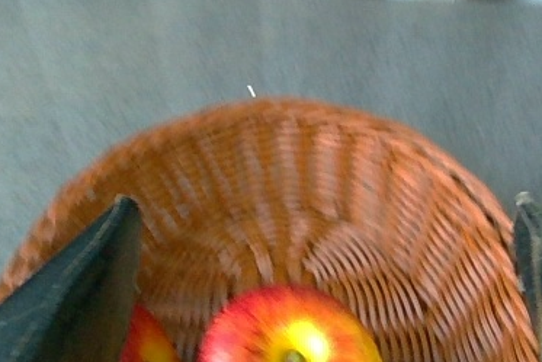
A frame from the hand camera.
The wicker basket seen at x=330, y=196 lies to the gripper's right.
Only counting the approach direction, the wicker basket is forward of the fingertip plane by 7.3 inches.
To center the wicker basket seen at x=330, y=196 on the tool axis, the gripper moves 1.1 inches right and 5.9 inches down.
